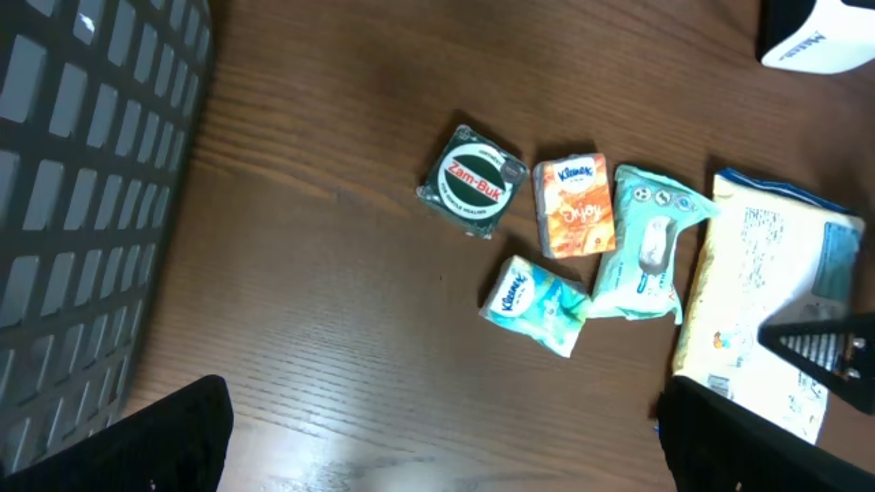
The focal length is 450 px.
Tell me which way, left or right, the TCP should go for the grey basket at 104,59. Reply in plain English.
Relative to my fingers, the grey basket is on my left.
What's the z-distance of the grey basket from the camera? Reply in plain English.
Relative to the camera, the grey basket sits at a depth of 178 mm.
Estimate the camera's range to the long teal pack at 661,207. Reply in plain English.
The z-distance from the camera to the long teal pack at 661,207 is 335 mm.
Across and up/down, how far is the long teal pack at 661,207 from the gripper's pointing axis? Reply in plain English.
The alignment correction needed for the long teal pack at 661,207 in the tool frame is 167 mm to the right and 48 mm down.
